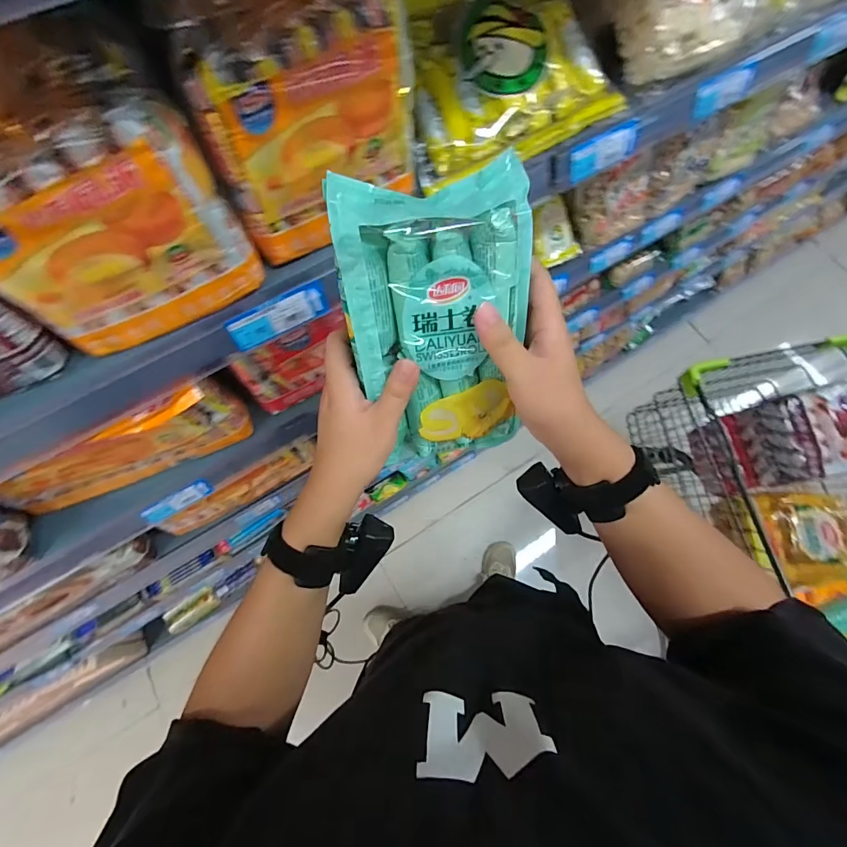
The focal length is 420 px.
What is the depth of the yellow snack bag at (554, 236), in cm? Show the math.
Edges: (540, 201), (563, 263)
Real size ~ 11.4 cm
Size in pixels = sqrt((563 - 540)**2 + (263 - 201)**2) = 66 px
Depth = focal length * real size / size in pixels = 420 * 11.4 / 66 = 72.5 cm
